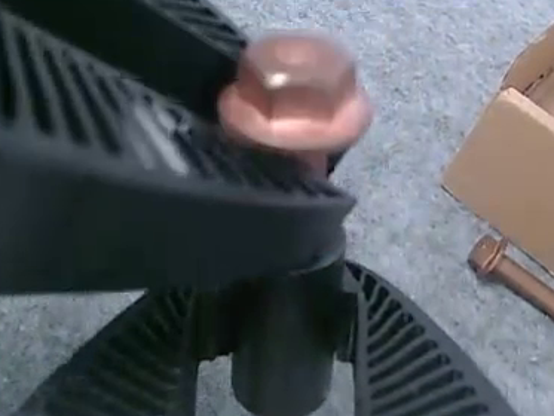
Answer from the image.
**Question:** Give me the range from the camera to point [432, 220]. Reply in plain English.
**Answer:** Seen from the camera, point [432, 220] lies at a depth of 31.3 cm.

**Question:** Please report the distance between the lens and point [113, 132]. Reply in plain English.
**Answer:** The z-distance from the camera to point [113, 132] is 7.0 cm.

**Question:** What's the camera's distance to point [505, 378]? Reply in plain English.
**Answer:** The camera is separated from point [505, 378] by 27.4 cm.

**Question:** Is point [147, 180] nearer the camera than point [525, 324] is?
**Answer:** Yes.

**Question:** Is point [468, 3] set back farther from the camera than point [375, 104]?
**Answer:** Yes.

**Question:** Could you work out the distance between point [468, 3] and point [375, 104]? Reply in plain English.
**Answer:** The straight-line distance between point [468, 3] and point [375, 104] is 13.2 cm.

